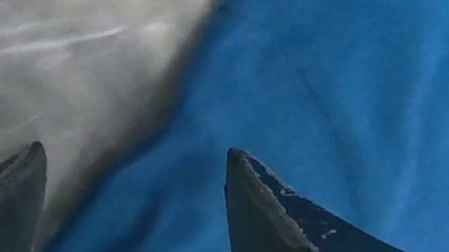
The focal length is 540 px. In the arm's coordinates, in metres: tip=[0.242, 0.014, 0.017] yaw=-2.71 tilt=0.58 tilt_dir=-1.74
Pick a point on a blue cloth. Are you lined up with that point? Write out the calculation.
Blue cloth: pixel (398, 53)
Where the gripper would land: (121, 141)
Error right in the picture: about 0.090 m
Error up in the picture: about 0.019 m
Picture right, in the arm's axes = (cos(yaw), sin(yaw)) = (cos(-2.71), sin(-2.71)) = (-0.908, -0.418)
Picture up, in the arm's axes = (-sin(yaw), cos(yaw)) = (0.418, -0.908)
Move = error right * picture right + error up * picture up = 0.090 * (-0.908, -0.418) + 0.019 * (0.418, -0.908) = (-0.074, -0.055) m
New position = tip + move = (0.242, 0.014) + (-0.074, -0.055) = (0.168, -0.041) m
Length of the move = sqrt((-0.074)^2 + (-0.055)^2) = 0.092 m
Lined up (within 0.02 m)? 0.092 >= 0.02, so no
